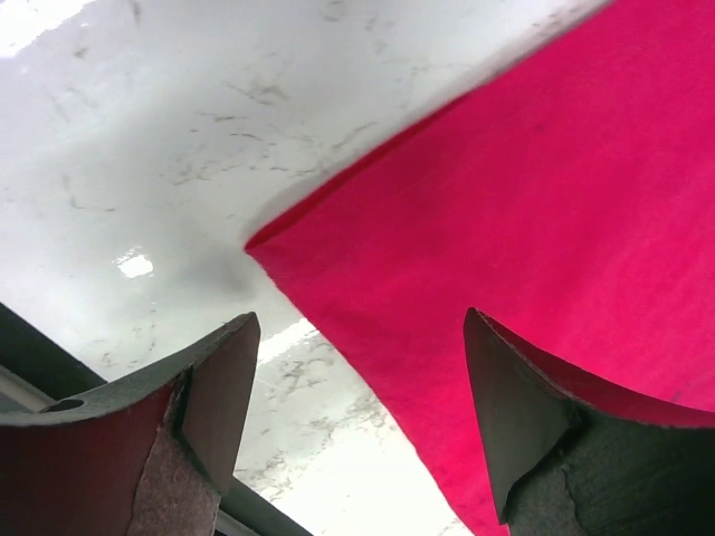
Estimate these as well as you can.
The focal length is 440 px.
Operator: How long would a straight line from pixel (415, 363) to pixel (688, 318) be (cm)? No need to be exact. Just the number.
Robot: 18
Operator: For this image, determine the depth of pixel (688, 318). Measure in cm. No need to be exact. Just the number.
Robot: 26
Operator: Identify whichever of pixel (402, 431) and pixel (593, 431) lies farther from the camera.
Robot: pixel (402, 431)
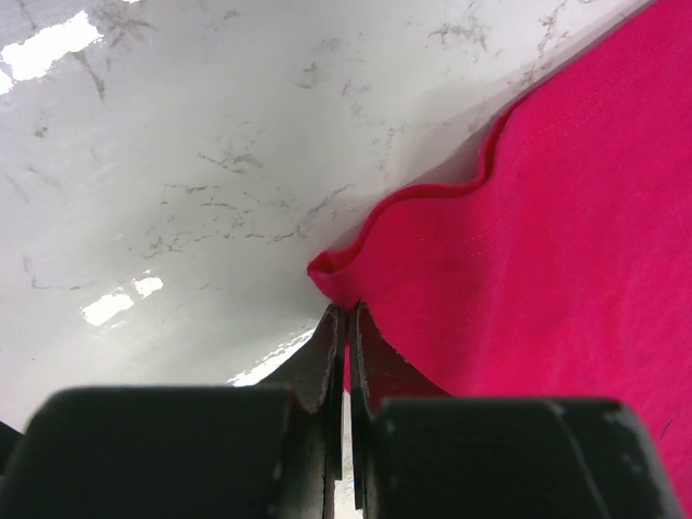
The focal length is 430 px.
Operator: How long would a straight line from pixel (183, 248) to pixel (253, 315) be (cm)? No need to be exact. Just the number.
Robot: 3
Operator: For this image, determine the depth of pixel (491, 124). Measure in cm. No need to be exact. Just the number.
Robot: 14
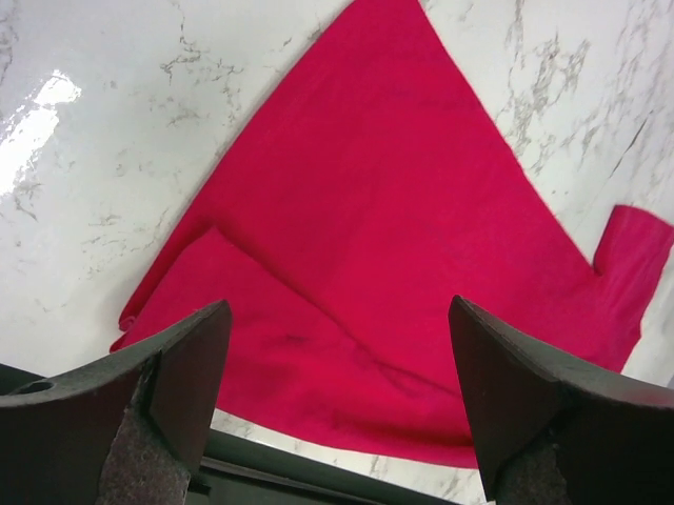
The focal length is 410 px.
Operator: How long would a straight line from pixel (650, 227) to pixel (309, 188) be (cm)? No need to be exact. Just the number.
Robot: 51
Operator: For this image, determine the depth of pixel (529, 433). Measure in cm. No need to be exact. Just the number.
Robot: 8
